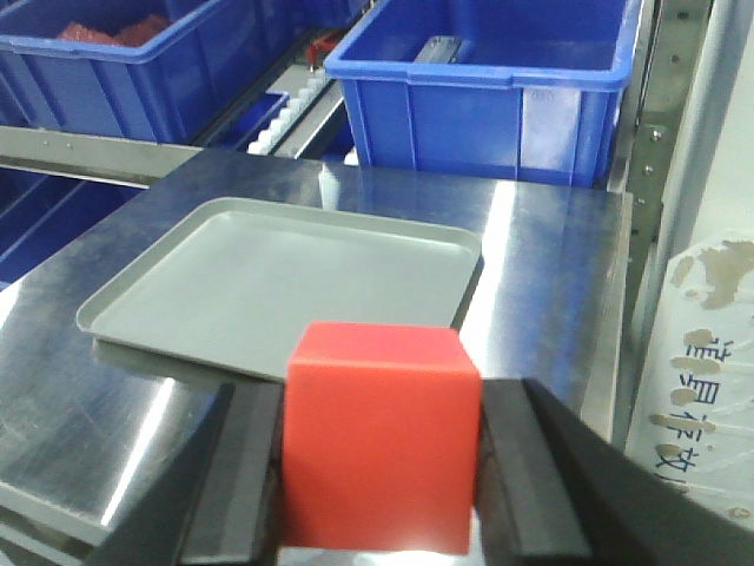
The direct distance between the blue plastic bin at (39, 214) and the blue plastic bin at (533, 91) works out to 130.6 centimetres.
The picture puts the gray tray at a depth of 60.1 centimetres.
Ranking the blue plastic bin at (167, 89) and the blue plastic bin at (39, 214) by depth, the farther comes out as the blue plastic bin at (39, 214).
